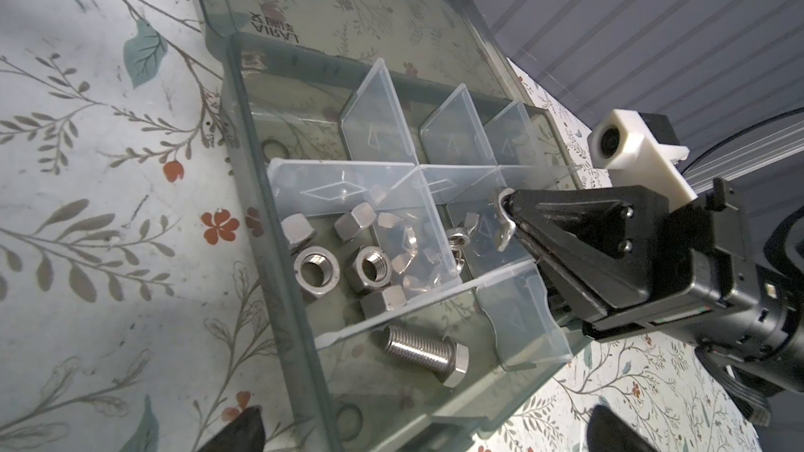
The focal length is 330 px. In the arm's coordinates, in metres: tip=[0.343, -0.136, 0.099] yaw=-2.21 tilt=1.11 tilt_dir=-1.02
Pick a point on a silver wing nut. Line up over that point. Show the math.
Silver wing nut: at (506, 236)
Spot straight below the gripper: (318, 427)
Offset right in the image ≈ 0.069 m
Offset up in the image ≈ 0.089 m
Image right, in the arm's axes = (cos(yaw), sin(yaw)) = (cos(-2.21), sin(-2.21)) = (-0.597, -0.803)
Image up, in the arm's axes = (-sin(yaw), cos(yaw)) = (0.803, -0.597)
Move = offset right × image right + offset up × image up = 0.069 × (-0.597, -0.803) + 0.089 × (0.803, -0.597) = (0.030, -0.109) m
Goal = tip + move = (0.343, -0.136) + (0.030, -0.109) = (0.373, -0.245) m
Length of the move = √(0.030² + (-0.109)²) = 0.113 m
Already lined up (within 0.02 m)? 0.113 ≥ 0.02, so no
